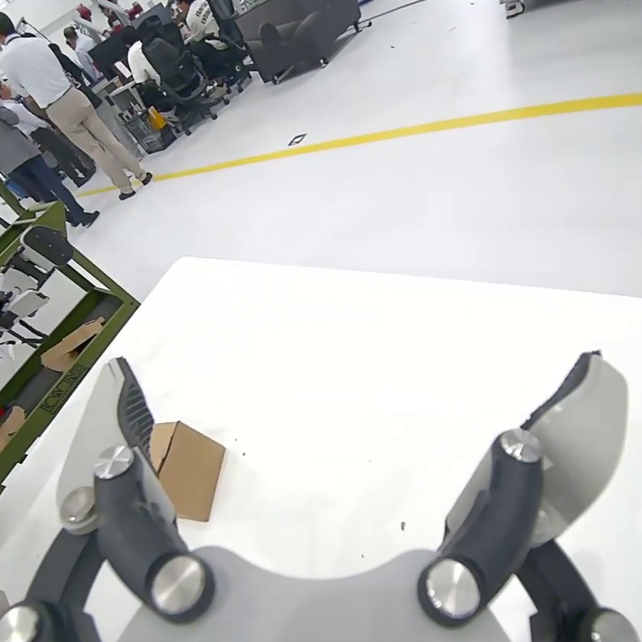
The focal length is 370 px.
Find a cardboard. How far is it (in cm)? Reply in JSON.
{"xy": [59, 357], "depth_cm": 110.8}
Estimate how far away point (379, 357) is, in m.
0.40
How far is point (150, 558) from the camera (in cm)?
6.3
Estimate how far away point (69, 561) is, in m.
0.07
